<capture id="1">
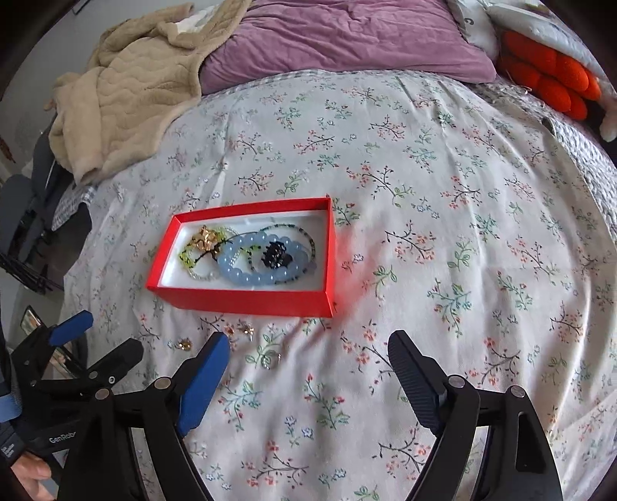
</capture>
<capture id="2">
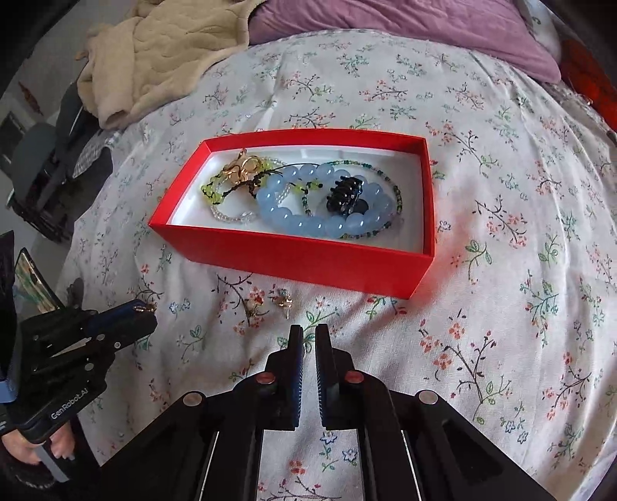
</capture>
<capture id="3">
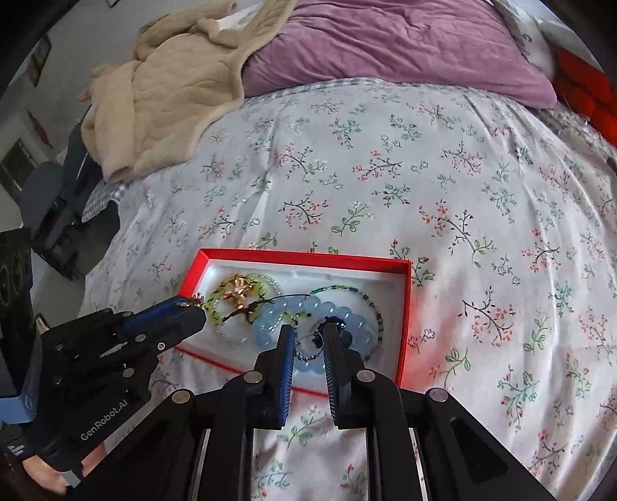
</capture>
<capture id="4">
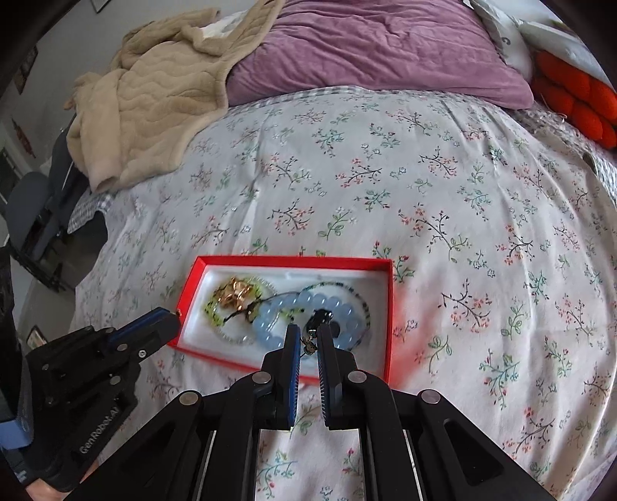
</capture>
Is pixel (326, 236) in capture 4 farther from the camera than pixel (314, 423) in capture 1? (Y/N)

Y

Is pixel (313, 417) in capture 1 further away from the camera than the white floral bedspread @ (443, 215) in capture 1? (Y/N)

N

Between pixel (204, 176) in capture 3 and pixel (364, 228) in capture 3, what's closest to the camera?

pixel (364, 228) in capture 3

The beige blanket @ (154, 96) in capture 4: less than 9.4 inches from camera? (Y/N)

N

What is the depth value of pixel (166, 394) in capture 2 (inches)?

5.8

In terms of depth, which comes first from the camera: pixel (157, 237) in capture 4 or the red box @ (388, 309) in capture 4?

red box @ (388, 309) in capture 4

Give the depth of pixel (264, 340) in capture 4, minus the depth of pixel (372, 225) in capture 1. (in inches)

-2.7

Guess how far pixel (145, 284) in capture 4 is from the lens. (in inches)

11.2

